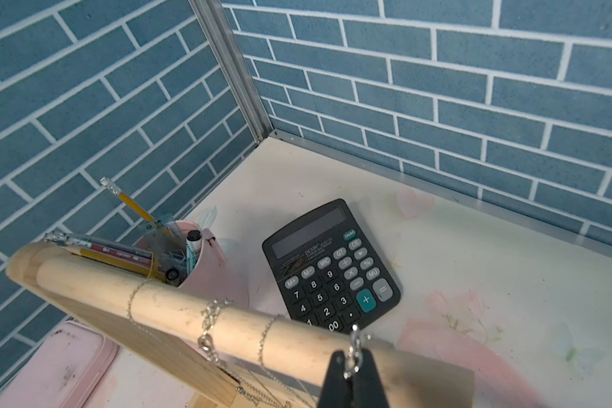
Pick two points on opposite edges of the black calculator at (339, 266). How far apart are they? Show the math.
True size ≈ 12.0 cm
Edge pixels: (285, 300), (374, 246)
Apparent size = √((374 − 285)² + (300 − 246)²) = 104 px
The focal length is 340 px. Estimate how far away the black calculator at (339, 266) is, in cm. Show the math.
Depth = focal length × true size / apparent size = 340 × 12.0 / 104 = 39.2 cm
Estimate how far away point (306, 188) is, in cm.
53.8
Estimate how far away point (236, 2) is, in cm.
51.9
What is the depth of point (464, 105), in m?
0.400
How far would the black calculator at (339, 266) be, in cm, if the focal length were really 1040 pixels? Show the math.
Depth = focal length × true size / apparent size = 1040 × 12.0 / 104 = 120.0 cm
